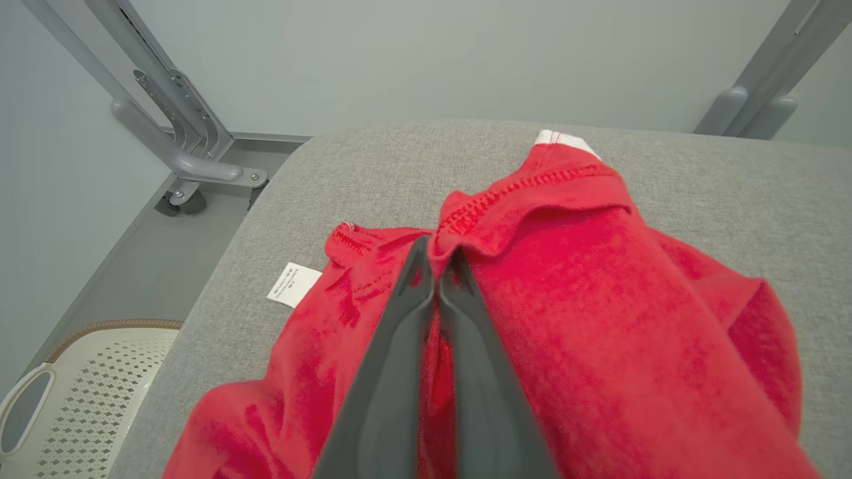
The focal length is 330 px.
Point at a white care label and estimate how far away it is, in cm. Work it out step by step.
Location: (292, 284)
Opposite edges: (282, 303), (305, 267)
Size in the image = sqrt((305 - 282)**2 + (303 - 267)**2) = 43 px
Actual size ~ 2.5 cm
Distance from the camera = focal length * actual size / size in the image = 330 * 2.5 / 43 = 19.2 cm
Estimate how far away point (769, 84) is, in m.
0.431
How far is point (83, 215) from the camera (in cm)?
54.0
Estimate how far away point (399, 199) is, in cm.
22.8
